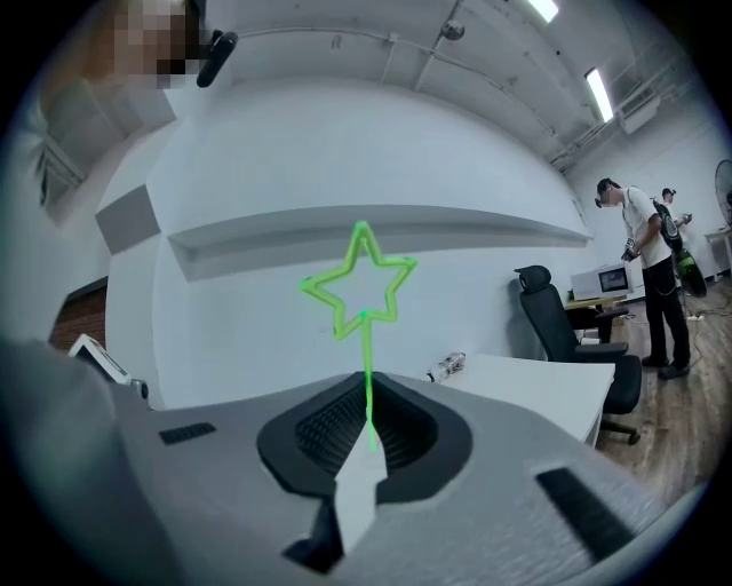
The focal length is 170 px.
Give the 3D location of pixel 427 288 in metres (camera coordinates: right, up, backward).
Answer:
(0.290, 0.005, -0.808)

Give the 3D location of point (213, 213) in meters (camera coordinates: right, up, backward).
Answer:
(-0.598, 0.298, -0.507)

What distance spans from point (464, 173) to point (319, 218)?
0.930 meters

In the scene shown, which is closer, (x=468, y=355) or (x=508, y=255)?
(x=468, y=355)

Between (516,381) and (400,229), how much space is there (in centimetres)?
80.8

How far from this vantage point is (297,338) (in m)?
0.639

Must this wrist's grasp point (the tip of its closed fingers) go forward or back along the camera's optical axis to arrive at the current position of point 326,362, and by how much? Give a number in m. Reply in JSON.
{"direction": "forward", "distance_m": 0.533}

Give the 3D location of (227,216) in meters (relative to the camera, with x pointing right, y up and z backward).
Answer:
(-0.529, 0.276, -0.519)

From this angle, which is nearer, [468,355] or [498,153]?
[468,355]

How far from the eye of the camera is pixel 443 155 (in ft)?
2.851

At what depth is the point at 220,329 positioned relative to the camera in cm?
57.6

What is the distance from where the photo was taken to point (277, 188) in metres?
0.584

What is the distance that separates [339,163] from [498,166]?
1.345 metres

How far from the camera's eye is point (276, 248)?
0.698 m

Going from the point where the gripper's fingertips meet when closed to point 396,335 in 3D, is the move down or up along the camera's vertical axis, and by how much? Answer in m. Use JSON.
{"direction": "down", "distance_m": 0.144}

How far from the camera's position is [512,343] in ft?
2.841

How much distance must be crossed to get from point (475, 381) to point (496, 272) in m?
0.765

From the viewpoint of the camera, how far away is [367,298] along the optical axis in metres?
0.734

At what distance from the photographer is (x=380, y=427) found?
0.297 ft

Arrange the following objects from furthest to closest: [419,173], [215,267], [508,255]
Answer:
[508,255] > [419,173] > [215,267]

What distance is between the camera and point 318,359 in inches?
25.01

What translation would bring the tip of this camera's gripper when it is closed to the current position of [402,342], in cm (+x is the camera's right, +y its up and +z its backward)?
(15.7, -17.5, -61.3)

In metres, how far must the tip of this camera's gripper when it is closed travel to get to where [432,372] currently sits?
0.625

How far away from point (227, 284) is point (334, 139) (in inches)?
34.04

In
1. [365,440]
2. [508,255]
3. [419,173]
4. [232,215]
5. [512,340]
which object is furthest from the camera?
[508,255]

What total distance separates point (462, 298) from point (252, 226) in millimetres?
1044
